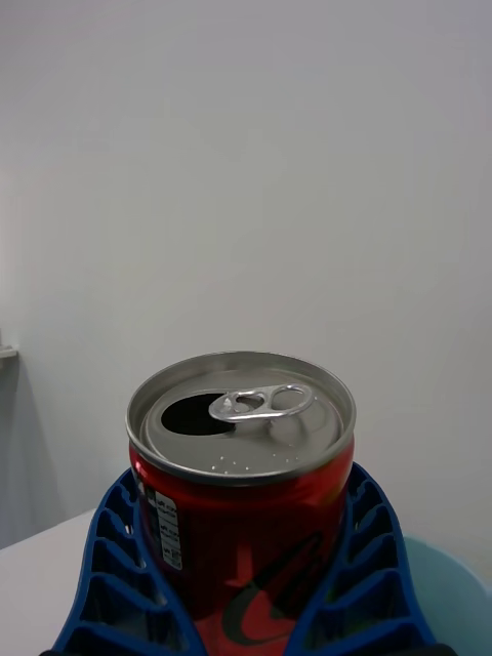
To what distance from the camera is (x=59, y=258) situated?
3.280ft

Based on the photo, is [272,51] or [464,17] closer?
[464,17]

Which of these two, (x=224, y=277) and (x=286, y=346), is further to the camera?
(x=224, y=277)

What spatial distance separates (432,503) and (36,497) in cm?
137.0

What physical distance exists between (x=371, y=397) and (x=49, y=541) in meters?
0.68

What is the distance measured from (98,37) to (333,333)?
2.389ft

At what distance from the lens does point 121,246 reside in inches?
31.36

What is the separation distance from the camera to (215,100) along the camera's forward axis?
1.891ft

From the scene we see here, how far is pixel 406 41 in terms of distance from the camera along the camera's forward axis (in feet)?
1.29

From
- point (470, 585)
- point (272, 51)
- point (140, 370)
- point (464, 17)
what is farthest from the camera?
point (140, 370)

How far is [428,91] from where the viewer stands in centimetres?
38.6

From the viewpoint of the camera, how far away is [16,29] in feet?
3.26

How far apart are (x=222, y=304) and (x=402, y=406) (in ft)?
0.98

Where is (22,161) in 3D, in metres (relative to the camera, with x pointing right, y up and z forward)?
(-0.601, 0.464, 1.088)

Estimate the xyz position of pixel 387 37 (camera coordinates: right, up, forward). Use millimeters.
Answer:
(149, 300, 405)

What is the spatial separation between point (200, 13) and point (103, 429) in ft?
2.74

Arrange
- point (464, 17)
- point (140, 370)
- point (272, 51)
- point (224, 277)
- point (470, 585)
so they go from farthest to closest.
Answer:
point (140, 370) → point (224, 277) → point (272, 51) → point (464, 17) → point (470, 585)

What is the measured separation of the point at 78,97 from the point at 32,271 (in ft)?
1.66

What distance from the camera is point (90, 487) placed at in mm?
1047

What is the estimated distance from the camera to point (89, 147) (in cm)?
83.5

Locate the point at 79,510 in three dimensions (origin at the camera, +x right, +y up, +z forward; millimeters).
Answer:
(-454, -504, 1117)

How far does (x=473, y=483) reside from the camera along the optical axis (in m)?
0.40

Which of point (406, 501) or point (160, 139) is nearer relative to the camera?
point (406, 501)
